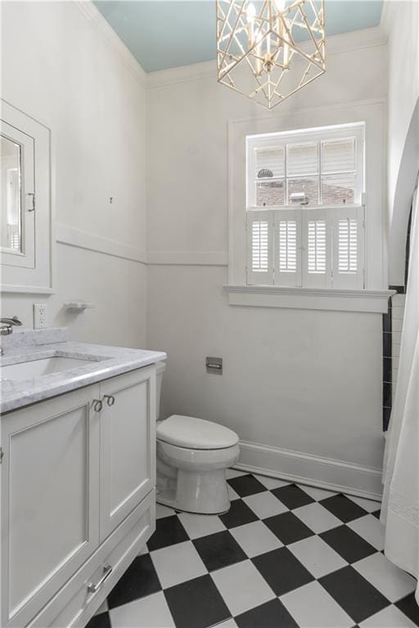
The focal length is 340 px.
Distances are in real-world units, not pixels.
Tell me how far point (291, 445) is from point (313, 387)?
40cm

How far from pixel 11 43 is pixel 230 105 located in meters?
1.30

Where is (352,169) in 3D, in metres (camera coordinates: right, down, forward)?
(0.88, -0.89, 2.10)

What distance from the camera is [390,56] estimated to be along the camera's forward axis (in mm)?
1835

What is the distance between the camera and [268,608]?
1253 mm

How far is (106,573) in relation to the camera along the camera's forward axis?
1.15 metres

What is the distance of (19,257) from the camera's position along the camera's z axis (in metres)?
1.43

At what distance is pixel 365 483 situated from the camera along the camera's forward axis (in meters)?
2.00

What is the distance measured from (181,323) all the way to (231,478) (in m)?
1.06

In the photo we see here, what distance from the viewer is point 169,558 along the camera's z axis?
1487 millimetres

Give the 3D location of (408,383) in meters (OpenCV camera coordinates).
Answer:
(0.80, 0.28, 1.38)

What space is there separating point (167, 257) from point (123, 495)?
5.22 ft

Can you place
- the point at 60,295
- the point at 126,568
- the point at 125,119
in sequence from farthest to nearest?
1. the point at 125,119
2. the point at 60,295
3. the point at 126,568

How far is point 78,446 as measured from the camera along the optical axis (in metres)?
1.01

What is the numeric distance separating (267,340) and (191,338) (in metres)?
0.52

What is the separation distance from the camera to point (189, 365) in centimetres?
238

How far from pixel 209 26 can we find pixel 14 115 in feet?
4.17

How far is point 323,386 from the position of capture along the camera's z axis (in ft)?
6.89

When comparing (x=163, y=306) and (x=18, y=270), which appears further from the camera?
(x=163, y=306)

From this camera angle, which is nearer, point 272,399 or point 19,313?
point 19,313

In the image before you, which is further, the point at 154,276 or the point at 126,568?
the point at 154,276

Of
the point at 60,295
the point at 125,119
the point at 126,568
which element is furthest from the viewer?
the point at 125,119

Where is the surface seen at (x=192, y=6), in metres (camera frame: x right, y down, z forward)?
(-0.09, -1.62, 1.80)
